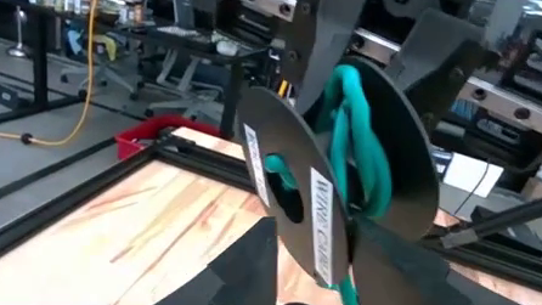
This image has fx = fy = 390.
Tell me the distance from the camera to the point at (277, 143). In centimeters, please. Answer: 12.1 centimetres
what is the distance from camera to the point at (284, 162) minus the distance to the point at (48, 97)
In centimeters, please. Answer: -273.8 centimetres
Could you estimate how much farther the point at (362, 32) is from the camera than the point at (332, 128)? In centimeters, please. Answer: 6.5 centimetres
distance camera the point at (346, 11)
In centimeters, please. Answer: 16.8 centimetres
